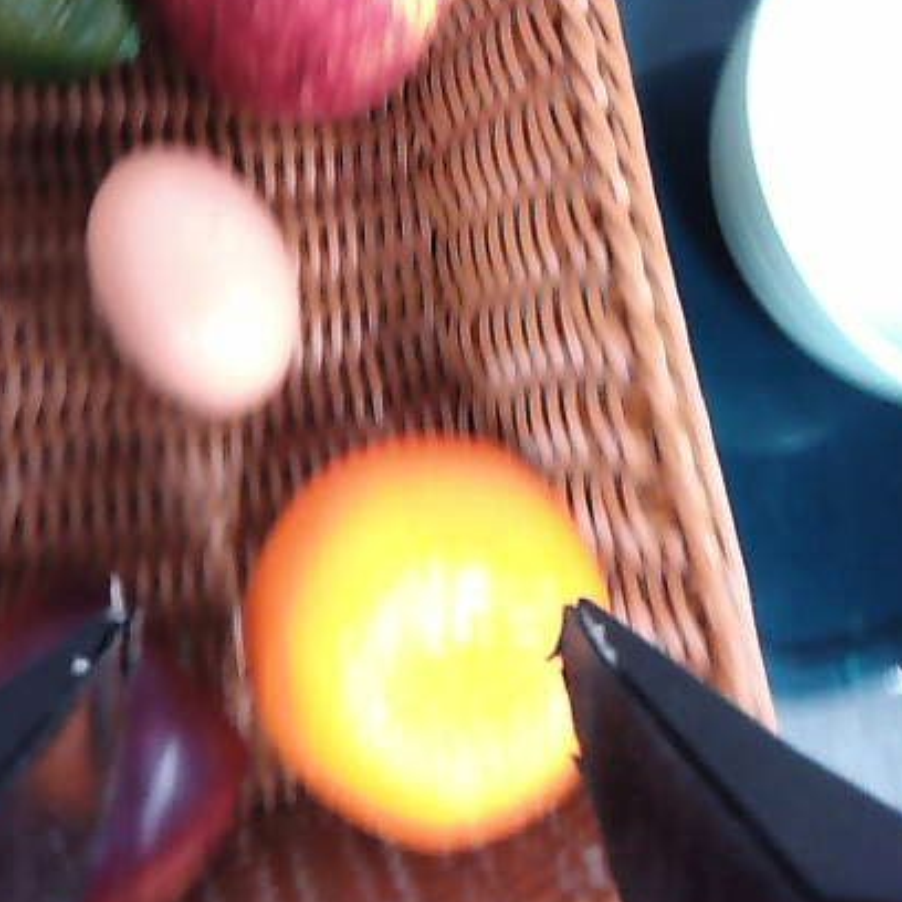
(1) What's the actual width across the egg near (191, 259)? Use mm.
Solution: 42
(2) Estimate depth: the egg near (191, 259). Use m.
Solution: 0.211
